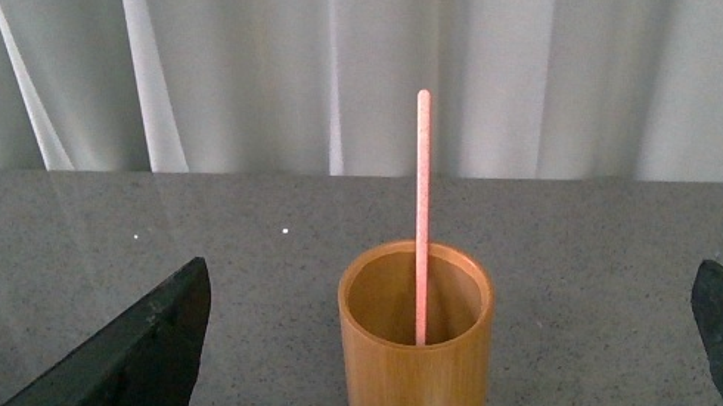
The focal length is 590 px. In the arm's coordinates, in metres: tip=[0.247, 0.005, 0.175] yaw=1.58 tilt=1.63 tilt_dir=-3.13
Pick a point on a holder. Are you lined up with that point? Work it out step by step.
Holder: at (412, 387)
Going straight down, the gripper lands: below the image
Gap right in the image ≈ -0.002 m
Gap up in the image ≈ 0.127 m
Image right, in the arm's axes = (cos(yaw), sin(yaw)) = (cos(1.58), sin(1.58)) = (-0.009, 1.000)
Image up, in the arm's axes = (-sin(yaw), cos(yaw)) = (-1.000, -0.009)
Move = gap right * image right + gap up * image up = -0.002 * (-0.009, 1.000) + 0.127 * (-1.000, -0.009) = (-0.127, -0.003) m
Goal = tip + move = (0.247, 0.005) + (-0.127, -0.003) = (0.120, 0.002) m
Length of the move = sqrt((-0.127)^2 + (-0.003)^2) = 0.127 m
Lined up (within 0.02 m)? 0.127 >= 0.02, so no
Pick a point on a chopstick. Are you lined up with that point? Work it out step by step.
Chopstick: at (422, 210)
Going straight down, the gripper lands: below the image
Gap right in the image ≈ 0.007 m
Gap up in the image ≈ 0.207 m
Image right, in the arm's axes = (cos(yaw), sin(yaw)) = (cos(1.58), sin(1.58)) = (-0.009, 1.000)
Image up, in the arm's axes = (-sin(yaw), cos(yaw)) = (-1.000, -0.009)
Move = gap right * image right + gap up * image up = 0.007 * (-0.009, 1.000) + 0.207 * (-1.000, -0.009) = (-0.207, 0.005) m
Goal = tip + move = (0.247, 0.005) + (-0.207, 0.005) = (0.040, 0.010) m
Length of the move = sqrt((-0.207)^2 + 0.005^2) = 0.207 m
Lined up (within 0.02 m)? 0.207 >= 0.02, so no
